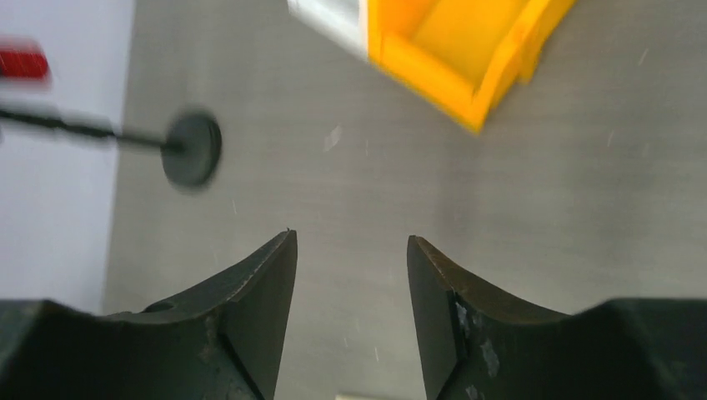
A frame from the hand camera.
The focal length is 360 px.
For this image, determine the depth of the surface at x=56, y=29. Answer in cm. 54.0 centimetres.
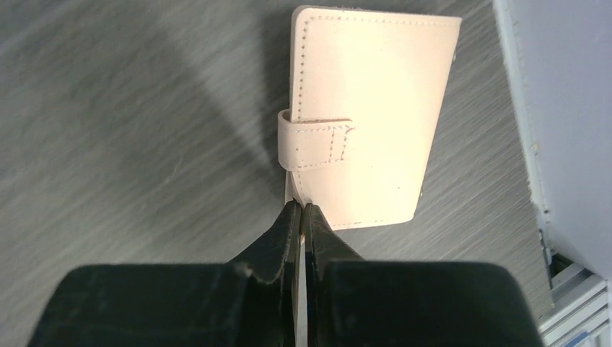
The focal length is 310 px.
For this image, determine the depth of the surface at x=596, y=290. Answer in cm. 30.4 centimetres.
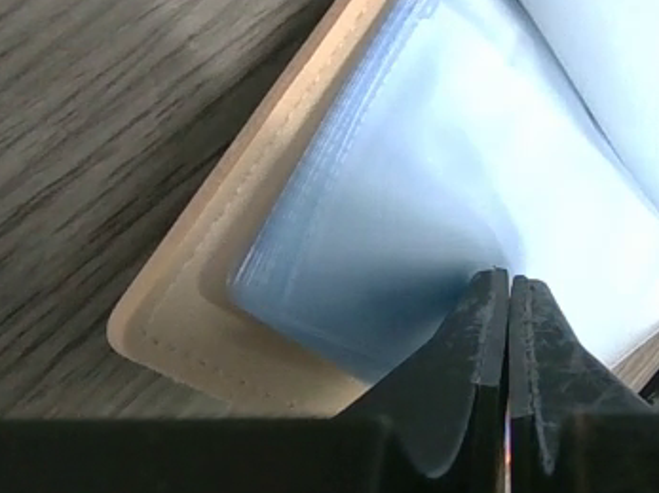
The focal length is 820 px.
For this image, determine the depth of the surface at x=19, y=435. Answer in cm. 3.7 centimetres.
